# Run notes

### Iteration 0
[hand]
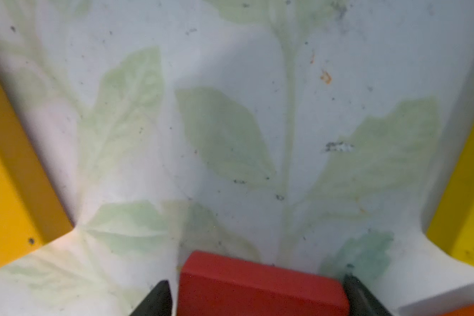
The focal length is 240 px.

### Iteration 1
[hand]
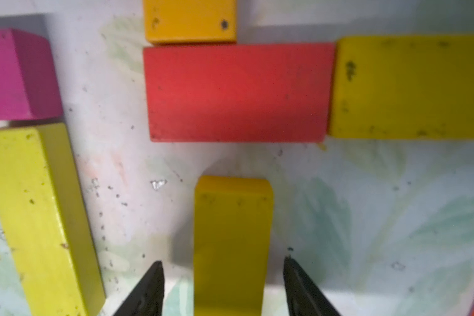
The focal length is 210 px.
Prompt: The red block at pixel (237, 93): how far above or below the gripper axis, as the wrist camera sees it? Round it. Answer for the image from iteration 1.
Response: Up by 7 centimeters

